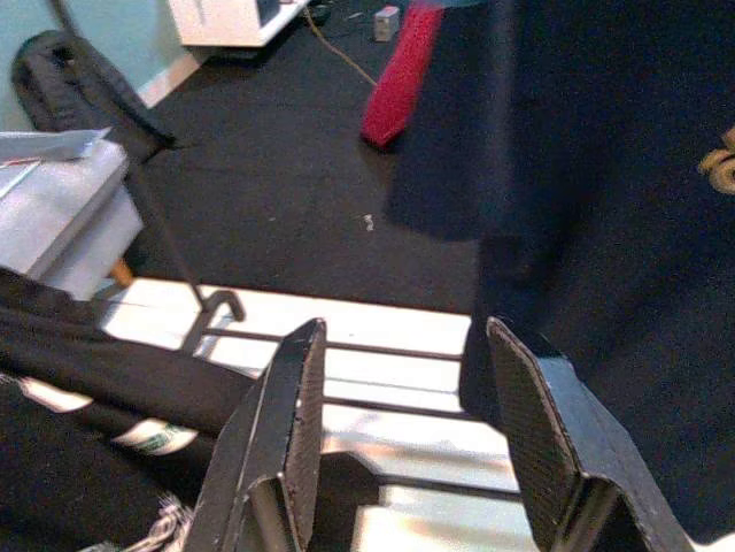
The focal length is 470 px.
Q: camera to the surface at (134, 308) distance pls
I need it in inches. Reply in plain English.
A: From where the picture was taken, the surface at (134, 308) is about 38.6 inches away.
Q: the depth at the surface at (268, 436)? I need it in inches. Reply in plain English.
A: The depth of the surface at (268, 436) is 2.9 inches.
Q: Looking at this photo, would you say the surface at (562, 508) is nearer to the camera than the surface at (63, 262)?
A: Yes.
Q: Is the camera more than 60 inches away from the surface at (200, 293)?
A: No.
